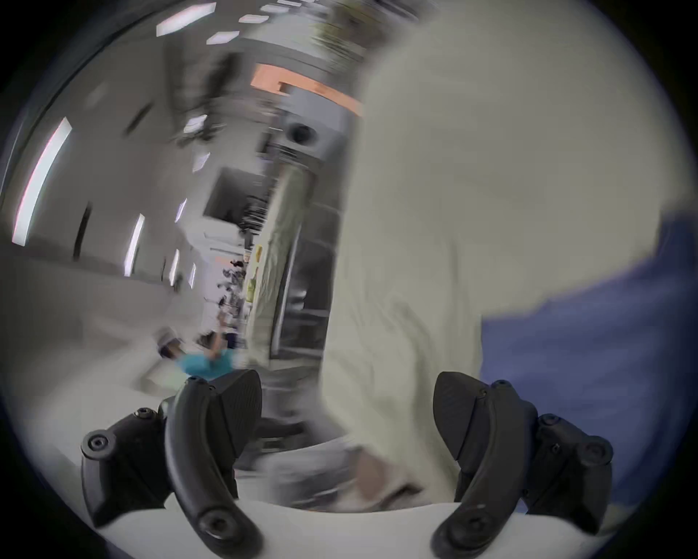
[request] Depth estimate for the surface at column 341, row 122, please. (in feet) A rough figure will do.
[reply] 7 ft
